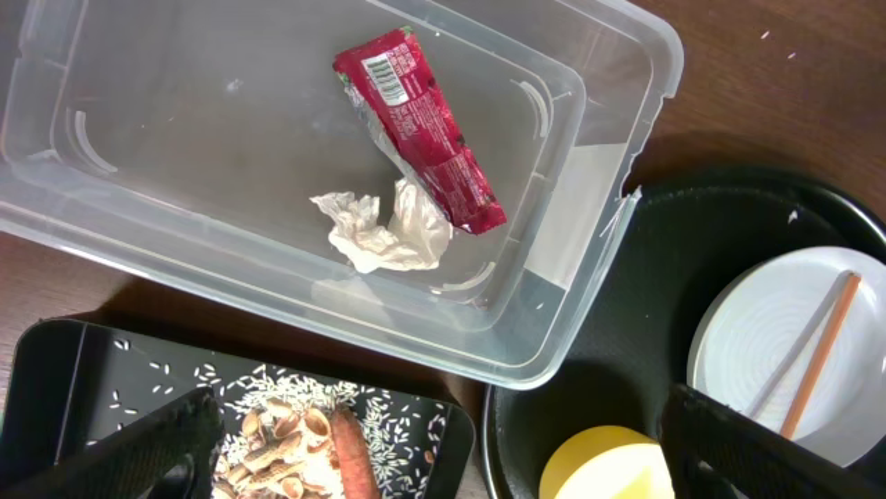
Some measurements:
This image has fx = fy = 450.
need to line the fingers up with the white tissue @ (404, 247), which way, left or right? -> left
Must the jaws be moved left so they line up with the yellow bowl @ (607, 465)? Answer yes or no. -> no
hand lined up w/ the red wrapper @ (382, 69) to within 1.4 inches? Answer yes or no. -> no
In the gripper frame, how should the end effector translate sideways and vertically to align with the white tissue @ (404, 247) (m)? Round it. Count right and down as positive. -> [-0.02, 0.05]
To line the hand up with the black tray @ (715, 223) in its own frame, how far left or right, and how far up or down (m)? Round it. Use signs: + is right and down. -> [0.20, 0.06]
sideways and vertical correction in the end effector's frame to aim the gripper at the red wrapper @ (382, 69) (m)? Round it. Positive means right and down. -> [-0.04, -0.05]
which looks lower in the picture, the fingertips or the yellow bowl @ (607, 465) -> the yellow bowl @ (607, 465)
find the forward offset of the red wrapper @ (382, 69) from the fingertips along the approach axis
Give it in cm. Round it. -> 22
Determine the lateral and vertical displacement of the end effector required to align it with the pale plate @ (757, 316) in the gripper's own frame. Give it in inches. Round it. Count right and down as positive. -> [10, 5]
